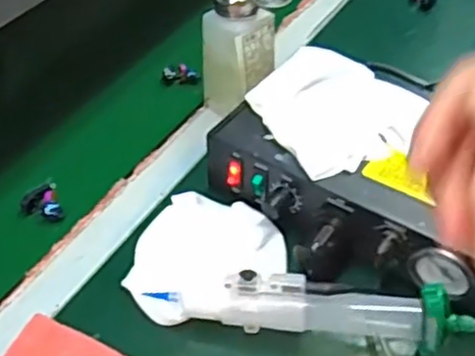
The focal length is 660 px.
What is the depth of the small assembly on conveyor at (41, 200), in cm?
56.0
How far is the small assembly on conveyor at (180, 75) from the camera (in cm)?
69.6
